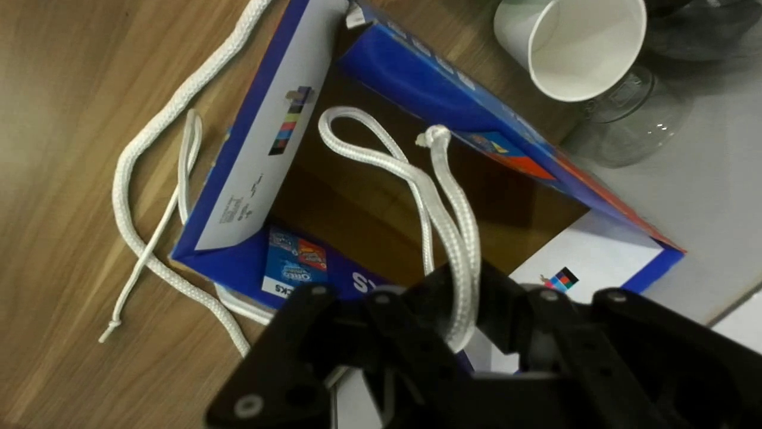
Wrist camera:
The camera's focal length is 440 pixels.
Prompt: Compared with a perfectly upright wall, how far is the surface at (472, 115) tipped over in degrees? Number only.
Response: 32

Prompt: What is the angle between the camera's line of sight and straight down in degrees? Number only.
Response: 28

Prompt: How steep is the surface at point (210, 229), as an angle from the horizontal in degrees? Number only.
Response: 55

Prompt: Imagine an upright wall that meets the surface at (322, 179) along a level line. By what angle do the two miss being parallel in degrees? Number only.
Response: 90

